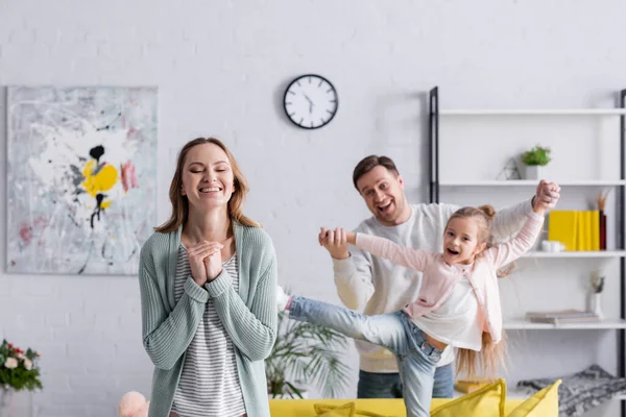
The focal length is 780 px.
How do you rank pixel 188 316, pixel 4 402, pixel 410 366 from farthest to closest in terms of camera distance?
1. pixel 4 402
2. pixel 410 366
3. pixel 188 316

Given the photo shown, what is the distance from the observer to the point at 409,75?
4.01m

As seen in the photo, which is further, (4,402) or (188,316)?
(4,402)

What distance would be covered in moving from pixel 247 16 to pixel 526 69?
146 cm

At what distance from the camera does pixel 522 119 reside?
402 cm

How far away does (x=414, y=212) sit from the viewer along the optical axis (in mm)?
2533

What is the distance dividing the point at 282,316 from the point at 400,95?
1280 mm

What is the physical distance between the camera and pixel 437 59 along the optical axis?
401 cm

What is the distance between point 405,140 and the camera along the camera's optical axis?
401cm

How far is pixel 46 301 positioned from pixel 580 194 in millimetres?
2836

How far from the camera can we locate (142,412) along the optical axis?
8.93ft

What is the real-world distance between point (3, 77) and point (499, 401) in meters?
3.04

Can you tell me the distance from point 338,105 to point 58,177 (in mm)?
1497

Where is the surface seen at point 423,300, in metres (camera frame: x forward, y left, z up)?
(2.23, -0.31, -0.26)

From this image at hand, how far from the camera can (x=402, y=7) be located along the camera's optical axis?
4.01 metres

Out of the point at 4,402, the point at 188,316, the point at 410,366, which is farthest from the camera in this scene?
the point at 4,402

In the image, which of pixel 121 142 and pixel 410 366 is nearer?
pixel 410 366

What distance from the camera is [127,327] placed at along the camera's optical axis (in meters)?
4.06

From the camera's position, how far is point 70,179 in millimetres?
4043

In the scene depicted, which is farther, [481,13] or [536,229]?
[481,13]

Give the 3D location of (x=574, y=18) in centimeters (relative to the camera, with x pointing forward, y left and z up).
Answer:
(404, -135, 99)

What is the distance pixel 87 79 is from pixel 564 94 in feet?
8.12

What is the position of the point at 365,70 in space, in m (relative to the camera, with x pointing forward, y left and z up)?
(4.01, -0.27, 0.71)
